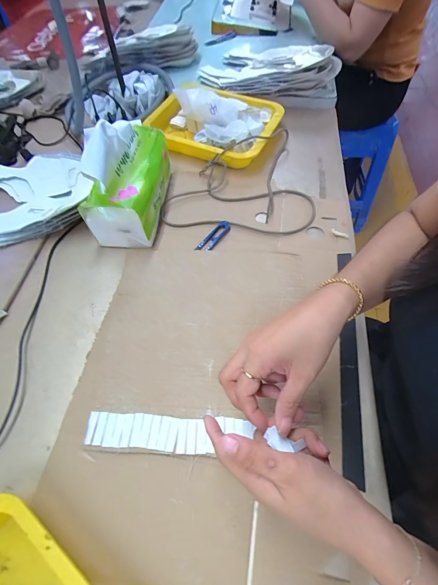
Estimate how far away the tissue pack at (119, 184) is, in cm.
47.6
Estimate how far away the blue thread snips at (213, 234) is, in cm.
49.3
